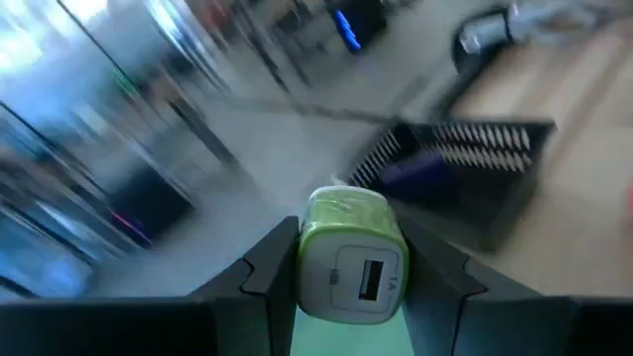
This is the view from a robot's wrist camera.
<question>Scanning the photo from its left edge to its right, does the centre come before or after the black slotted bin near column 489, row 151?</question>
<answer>Before</answer>
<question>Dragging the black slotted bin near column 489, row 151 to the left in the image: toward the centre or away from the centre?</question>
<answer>Toward the centre</answer>
